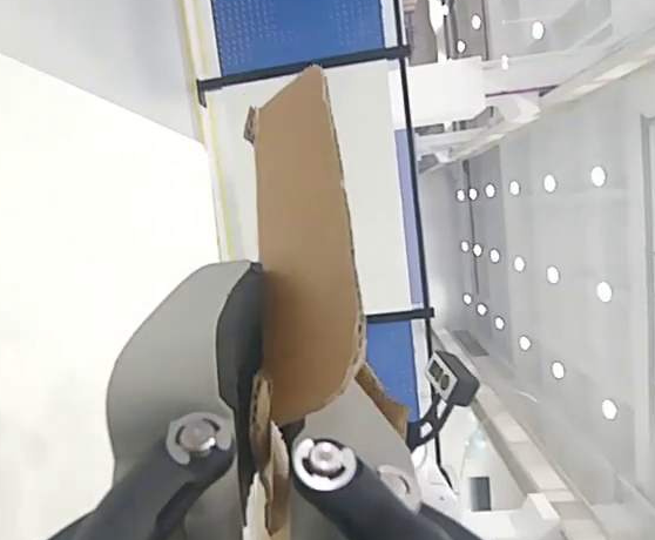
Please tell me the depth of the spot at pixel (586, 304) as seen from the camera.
254.3in
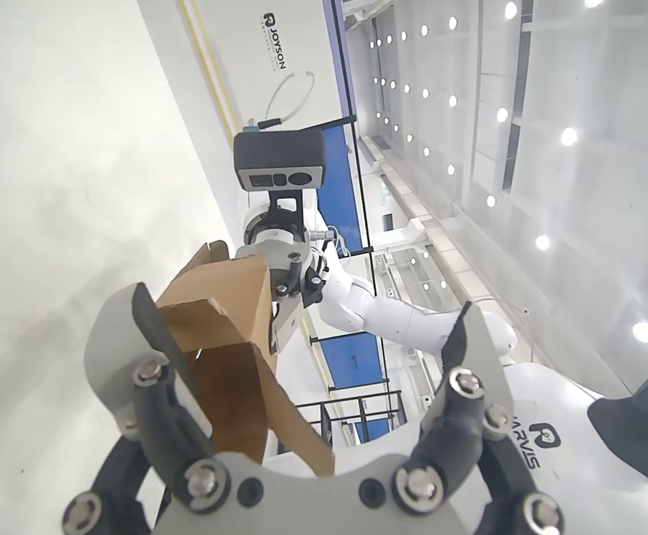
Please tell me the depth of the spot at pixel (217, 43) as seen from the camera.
95.5in
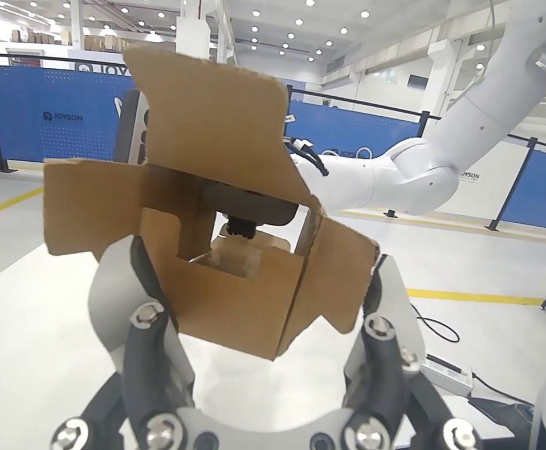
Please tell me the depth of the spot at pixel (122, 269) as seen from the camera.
3.6in
